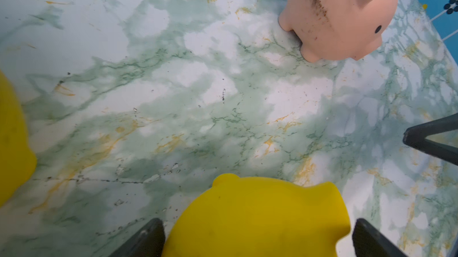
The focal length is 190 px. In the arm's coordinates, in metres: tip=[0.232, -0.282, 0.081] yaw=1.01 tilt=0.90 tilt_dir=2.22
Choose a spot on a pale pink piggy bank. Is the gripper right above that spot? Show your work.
Pale pink piggy bank: pixel (339, 10)
Going straight down, the gripper lands at: (254, 229)
Gap right in the image ≈ 0.086 m
Gap up in the image ≈ 0.168 m
Image right, in the arm's axes = (cos(yaw), sin(yaw)) = (cos(1.01), sin(1.01)) = (0.532, 0.847)
Image up, in the arm's axes = (-sin(yaw), cos(yaw)) = (-0.847, 0.532)
Move = gap right × image right + gap up × image up = 0.086 × (0.532, 0.847) + 0.168 × (-0.847, 0.532) = (-0.097, 0.162) m
Target = tip + move = (0.232, -0.282) + (-0.097, 0.162) = (0.135, -0.120) m
Length of the move = √((-0.097)² + 0.162²) = 0.189 m
Lined up (within 0.02 m)? 0.189 ≥ 0.02, so no
